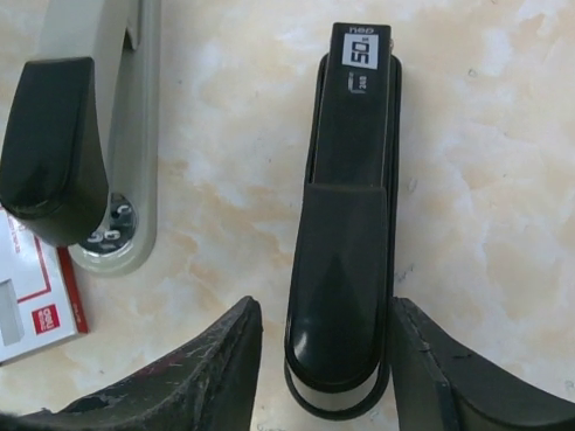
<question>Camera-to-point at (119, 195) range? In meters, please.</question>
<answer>0.226 m</answer>
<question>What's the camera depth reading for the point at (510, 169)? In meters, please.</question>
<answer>0.210 m</answer>
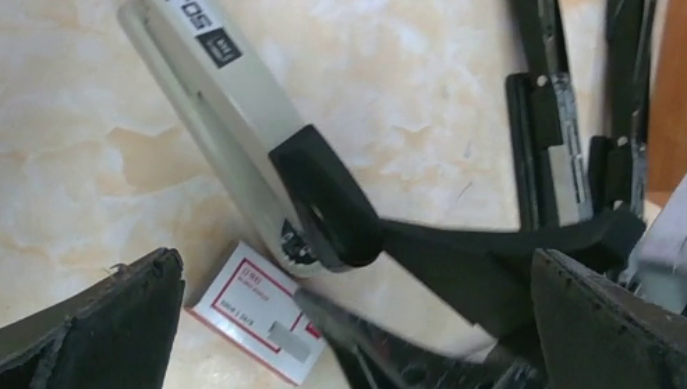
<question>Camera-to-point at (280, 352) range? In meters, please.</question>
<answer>0.286 m</answer>
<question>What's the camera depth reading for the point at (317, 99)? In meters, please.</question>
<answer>0.313 m</answer>
